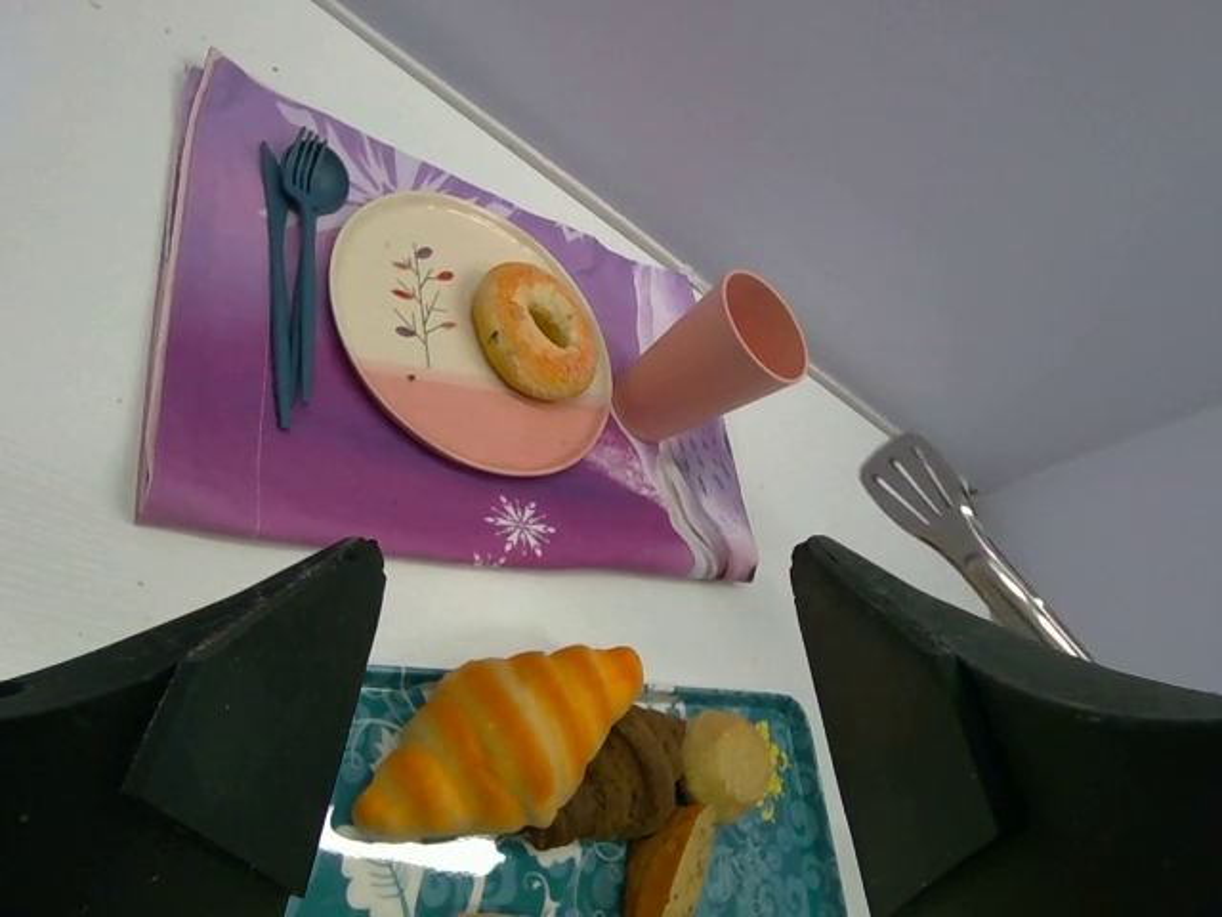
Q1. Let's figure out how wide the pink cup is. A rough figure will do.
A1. roughly 7 centimeters

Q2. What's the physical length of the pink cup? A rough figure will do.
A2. roughly 14 centimeters

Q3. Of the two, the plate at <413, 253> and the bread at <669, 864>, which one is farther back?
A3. the plate

